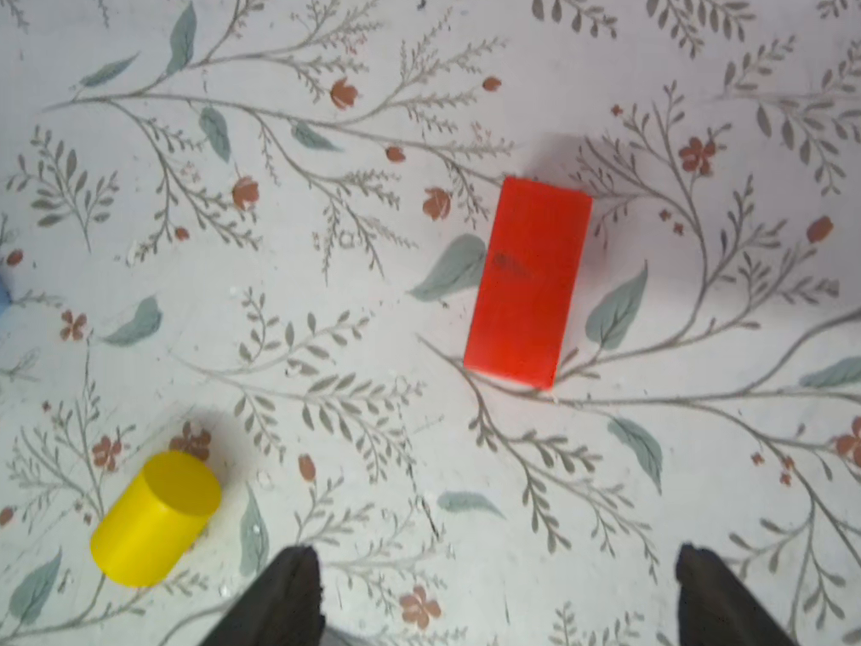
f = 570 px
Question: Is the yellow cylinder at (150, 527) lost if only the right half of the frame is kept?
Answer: yes

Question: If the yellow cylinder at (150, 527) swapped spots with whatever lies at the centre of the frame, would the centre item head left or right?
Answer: left

